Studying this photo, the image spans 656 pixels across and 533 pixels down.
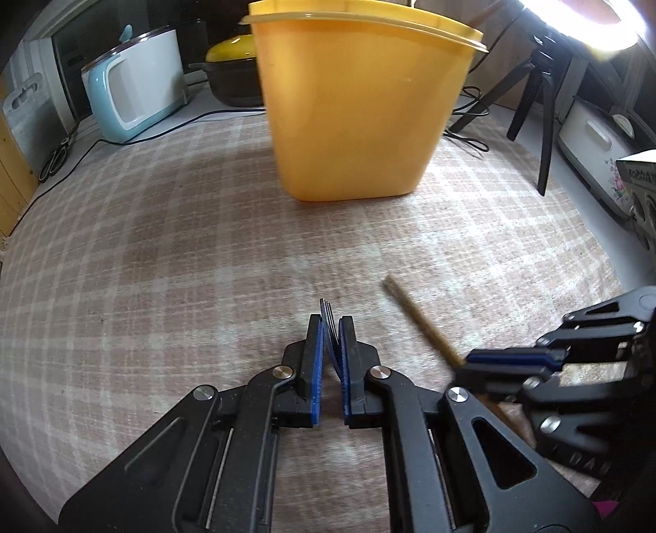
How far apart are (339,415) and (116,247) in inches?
8.17

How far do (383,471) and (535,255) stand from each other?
0.695 feet

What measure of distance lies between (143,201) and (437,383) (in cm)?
27.1

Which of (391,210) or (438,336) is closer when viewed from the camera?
(438,336)

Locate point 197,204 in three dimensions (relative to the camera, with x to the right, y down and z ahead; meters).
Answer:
(-0.107, -0.045, 0.182)

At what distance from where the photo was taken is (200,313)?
0.14 meters

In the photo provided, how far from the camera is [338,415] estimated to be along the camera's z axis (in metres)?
0.11

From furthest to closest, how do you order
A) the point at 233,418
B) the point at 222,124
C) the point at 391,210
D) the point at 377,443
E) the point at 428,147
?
the point at 222,124
the point at 391,210
the point at 428,147
the point at 377,443
the point at 233,418

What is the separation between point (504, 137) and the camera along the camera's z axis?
30.4 cm

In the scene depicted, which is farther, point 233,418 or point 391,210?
point 391,210

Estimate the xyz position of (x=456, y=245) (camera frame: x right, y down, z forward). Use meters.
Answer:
(0.096, -0.011, 0.174)

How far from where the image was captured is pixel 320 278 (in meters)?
0.15

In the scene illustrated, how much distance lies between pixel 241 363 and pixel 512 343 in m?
0.17

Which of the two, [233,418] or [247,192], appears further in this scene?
[247,192]

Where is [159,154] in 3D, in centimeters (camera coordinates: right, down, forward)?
(-19.5, -12.1, 22.4)

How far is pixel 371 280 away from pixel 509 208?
17.7 centimetres

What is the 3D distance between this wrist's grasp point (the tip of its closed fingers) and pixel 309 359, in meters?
0.05

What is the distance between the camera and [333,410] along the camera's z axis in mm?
112

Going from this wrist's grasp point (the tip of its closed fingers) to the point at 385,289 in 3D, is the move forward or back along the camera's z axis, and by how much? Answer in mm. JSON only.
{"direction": "forward", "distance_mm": 21}

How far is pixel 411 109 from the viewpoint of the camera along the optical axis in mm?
121

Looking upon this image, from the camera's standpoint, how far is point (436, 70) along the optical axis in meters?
0.10

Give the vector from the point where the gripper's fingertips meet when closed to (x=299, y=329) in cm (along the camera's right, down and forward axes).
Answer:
(-1.6, 0.4, 0.5)

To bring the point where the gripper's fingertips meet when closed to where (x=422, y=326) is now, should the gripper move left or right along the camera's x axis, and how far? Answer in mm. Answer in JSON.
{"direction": "right", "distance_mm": 56}

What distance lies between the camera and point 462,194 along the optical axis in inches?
8.17

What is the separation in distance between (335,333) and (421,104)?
139 mm

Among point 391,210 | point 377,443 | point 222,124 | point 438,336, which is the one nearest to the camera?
point 377,443

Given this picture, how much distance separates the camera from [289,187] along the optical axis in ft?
0.59
